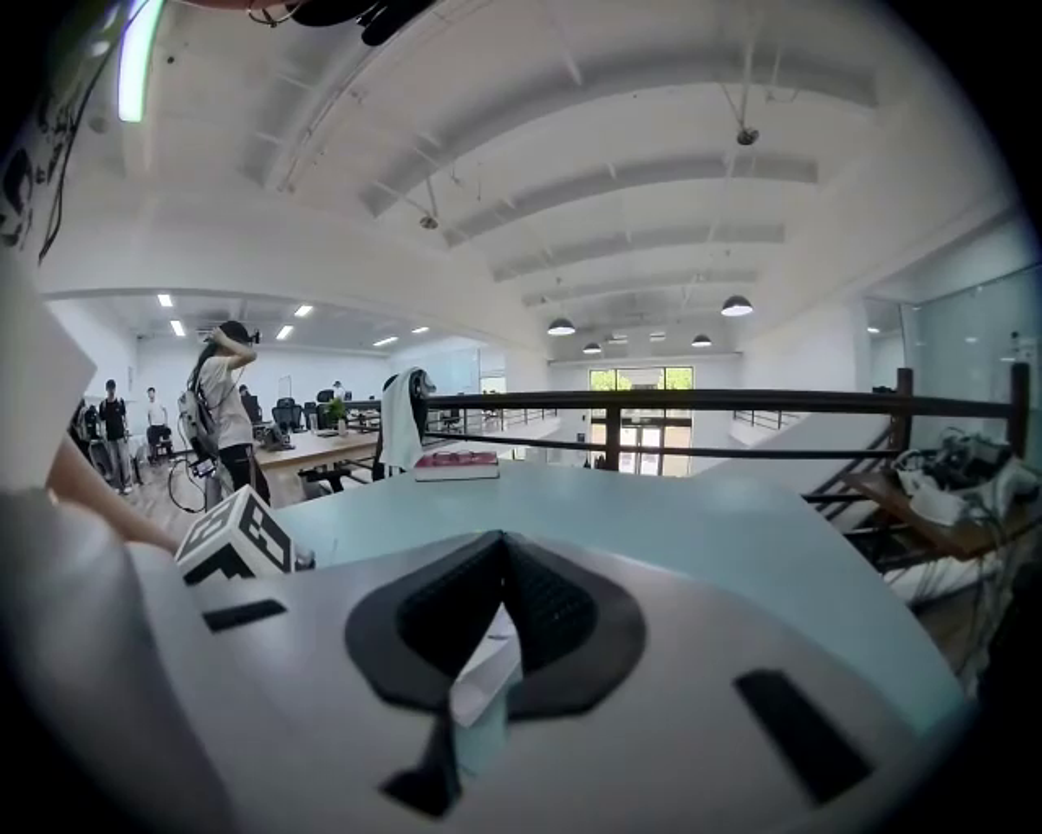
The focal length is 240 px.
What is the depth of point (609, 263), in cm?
469.2
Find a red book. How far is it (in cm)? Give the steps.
Pixel: (456, 463)
Endpoints: (415, 466), (497, 466)
Span in the image = 497 - 415 = 82 px
Actual span: about 28.0 cm
Distance = focal length * actual span / span in the image = 240 * 28.0 / 82 = 82.0 cm
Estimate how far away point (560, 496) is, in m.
0.661
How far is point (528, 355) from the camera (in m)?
6.732
